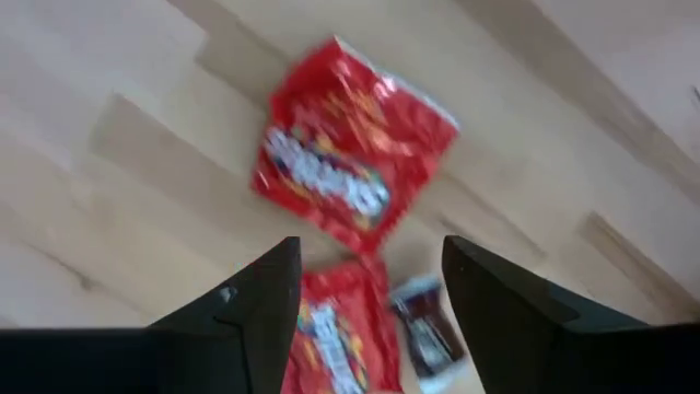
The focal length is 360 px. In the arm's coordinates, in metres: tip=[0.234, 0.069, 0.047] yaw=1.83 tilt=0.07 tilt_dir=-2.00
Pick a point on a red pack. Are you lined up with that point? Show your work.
Red pack: pixel (361, 135)
Spot straight below the gripper: (378, 203)
Gap right in the image: about -0.008 m
Gap up in the image: about 0.029 m
Image right, in the arm's axes = (cos(yaw), sin(yaw)) = (cos(1.83), sin(1.83)) = (-0.256, 0.967)
Image up, in the arm's axes = (-sin(yaw), cos(yaw)) = (-0.967, -0.256)
Move = gap right * image right + gap up * image up = -0.008 * (-0.256, 0.967) + 0.029 * (-0.967, -0.256) = (-0.026, -0.015) m
Goal = tip + move = (0.234, 0.069) + (-0.026, -0.015) = (0.208, 0.054) m
Length of the move = sqrt((-0.026)^2 + (-0.015)^2) = 0.030 m
Lined up (within 0.02 m)? 0.030 >= 0.02, so no
